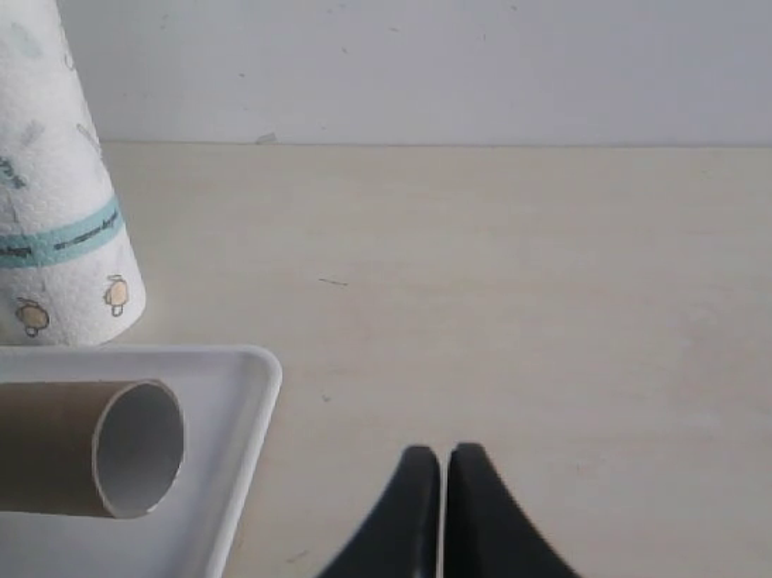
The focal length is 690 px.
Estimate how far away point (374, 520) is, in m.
0.090
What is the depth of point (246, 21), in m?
0.604
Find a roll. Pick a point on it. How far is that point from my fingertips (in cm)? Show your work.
Where the fingertips would meet: pixel (446, 494), depth: about 12.0 cm
Roll: pixel (71, 278), depth: about 39.7 cm
Forward = object depth - fingertip depth = 39.7 - 12.0 = 27.7 cm
Right of the fingertips: about -21.3 cm
Down from the fingertips: about -5.0 cm
Distance = sqrt(forward^2 + right^2 + down^2) = sqrt(27.7^2 + (-21.3)^2 + (-5.0)^2) = 35.3 cm
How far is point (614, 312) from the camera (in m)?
0.444
